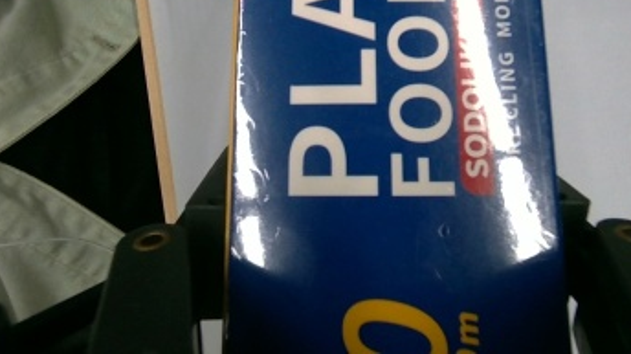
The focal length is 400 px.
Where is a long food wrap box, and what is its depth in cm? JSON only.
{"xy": [397, 250], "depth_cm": 7.1}
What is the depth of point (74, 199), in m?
0.291
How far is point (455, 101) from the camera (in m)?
0.074
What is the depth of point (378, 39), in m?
0.077
